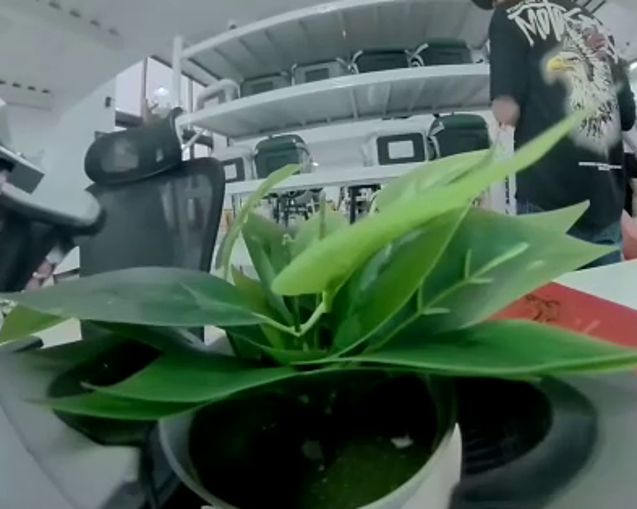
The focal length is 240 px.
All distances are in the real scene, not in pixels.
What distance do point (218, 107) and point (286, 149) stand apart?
0.446 m

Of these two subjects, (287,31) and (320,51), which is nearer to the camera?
(287,31)

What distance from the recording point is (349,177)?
1.067m

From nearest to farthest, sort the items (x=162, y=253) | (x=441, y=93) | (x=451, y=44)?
(x=162, y=253) → (x=451, y=44) → (x=441, y=93)

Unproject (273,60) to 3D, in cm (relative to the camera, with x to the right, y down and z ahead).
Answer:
(-28.9, -125.0, 126.1)

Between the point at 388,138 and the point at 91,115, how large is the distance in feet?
14.106

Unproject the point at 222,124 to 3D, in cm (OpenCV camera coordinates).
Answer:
(-58.3, -78.0, 127.5)

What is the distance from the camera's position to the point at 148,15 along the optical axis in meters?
1.334

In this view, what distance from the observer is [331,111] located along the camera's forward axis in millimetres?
1329

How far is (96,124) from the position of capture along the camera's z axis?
8.507ft

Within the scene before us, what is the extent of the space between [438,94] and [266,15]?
187.3cm

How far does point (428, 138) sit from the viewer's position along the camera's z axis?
1.066 metres

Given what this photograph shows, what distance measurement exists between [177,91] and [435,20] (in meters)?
1.543

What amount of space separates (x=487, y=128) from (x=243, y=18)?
2.355 metres

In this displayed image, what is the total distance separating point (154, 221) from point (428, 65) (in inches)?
52.30

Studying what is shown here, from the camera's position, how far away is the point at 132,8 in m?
1.197

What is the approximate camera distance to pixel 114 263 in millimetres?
523

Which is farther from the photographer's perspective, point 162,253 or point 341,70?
point 341,70

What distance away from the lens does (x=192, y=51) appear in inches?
39.45

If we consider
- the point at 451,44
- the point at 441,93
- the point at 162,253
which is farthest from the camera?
the point at 441,93

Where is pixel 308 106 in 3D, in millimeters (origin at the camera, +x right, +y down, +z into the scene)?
(-48, -820, 1196)

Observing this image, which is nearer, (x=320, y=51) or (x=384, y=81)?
(x=384, y=81)

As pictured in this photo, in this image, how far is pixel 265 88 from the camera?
3.719ft
